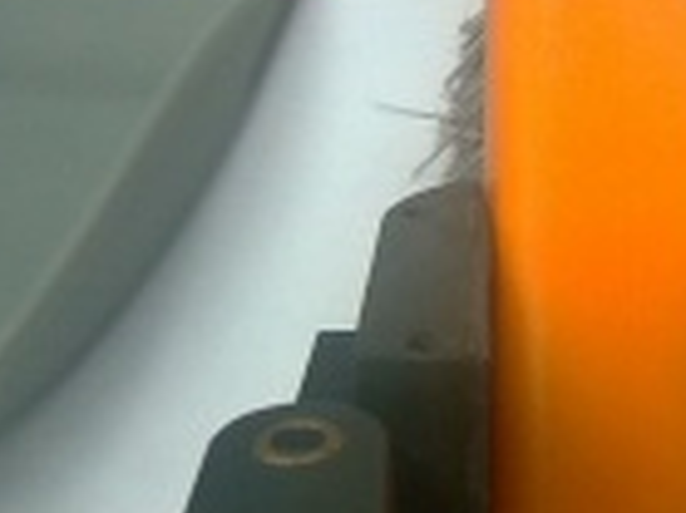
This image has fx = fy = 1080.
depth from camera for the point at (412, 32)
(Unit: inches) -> The camera is 7.5 in from the point at (412, 32).
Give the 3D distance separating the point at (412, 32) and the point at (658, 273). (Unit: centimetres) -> Roughly 11.7 cm in a straight line.
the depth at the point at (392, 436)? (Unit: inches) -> 3.0 in.
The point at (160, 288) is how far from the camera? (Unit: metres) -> 0.203 m.
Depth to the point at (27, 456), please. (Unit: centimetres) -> That's 20.8 cm.
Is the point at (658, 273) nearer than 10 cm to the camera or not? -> yes
